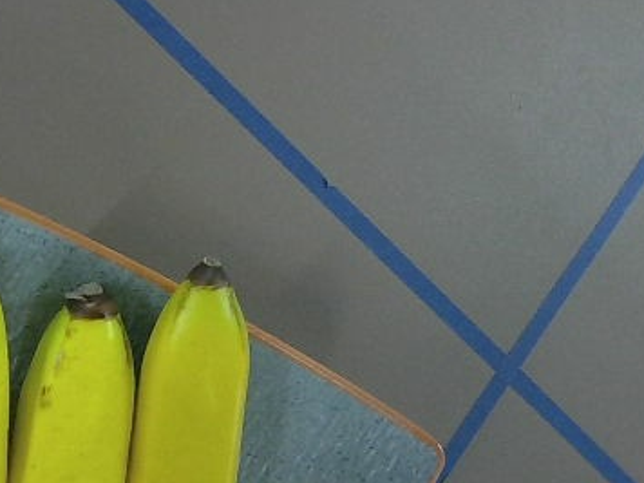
The surface at x=596, y=196 lies at roughly 45 centimeters from the camera.
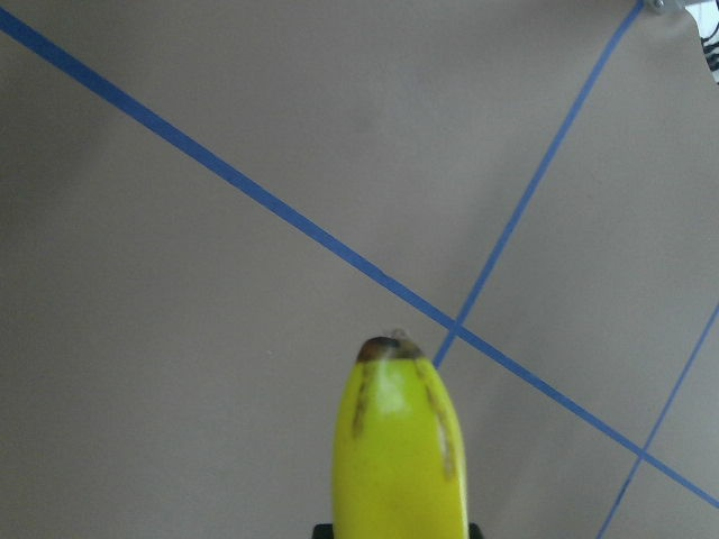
The surface at x=533, y=445 lies at roughly 57 centimeters from the camera.
